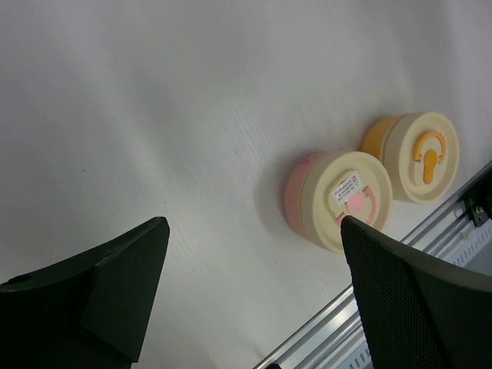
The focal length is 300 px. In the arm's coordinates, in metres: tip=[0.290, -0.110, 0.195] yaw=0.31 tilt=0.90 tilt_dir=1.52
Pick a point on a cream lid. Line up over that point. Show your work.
Cream lid: pixel (349, 184)
Where the gripper would land: (184, 195)
Offset right in the image ≈ 0.163 m
Offset up in the image ≈ 0.011 m
Image right, in the arm's axes = (cos(yaw), sin(yaw)) = (cos(0.31), sin(0.31)) = (0.952, 0.305)
Image up, in the arm's axes = (-sin(yaw), cos(yaw)) = (-0.305, 0.952)
Move = offset right × image right + offset up × image up = 0.163 × (0.952, 0.305) + 0.011 × (-0.305, 0.952) = (0.152, 0.060) m
New position = tip + move = (0.290, -0.110) + (0.152, 0.060) = (0.442, -0.050) m
Distance to move = √(0.152² + 0.060²) = 0.163 m
Lined up already (within 0.02 m)? 0.163 ≥ 0.02, so no
